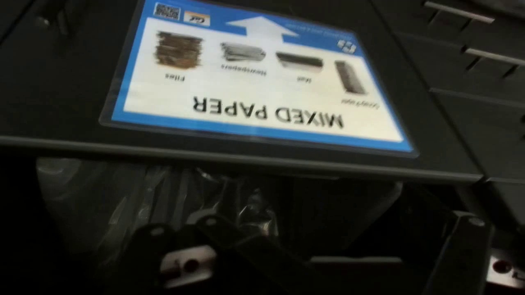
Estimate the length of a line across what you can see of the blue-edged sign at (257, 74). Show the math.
Physical size ≈ 27.4 cm
Edges: (128, 58), (381, 90)
Apparent size = √((381 - 128)² + (90 - 58)²) = 255 px
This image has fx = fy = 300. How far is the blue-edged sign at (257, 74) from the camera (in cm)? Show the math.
Distance from the camera = focal length × physical size / apparent size = 300 × 27.4 / 255 = 32.2 cm
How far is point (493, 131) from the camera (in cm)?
37.1
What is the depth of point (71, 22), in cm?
28.0
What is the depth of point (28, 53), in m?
0.24
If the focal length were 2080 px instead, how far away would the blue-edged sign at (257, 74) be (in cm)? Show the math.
Distance from the camera = focal length × physical size / apparent size = 2080 × 27.4 / 255 = 223.5 cm
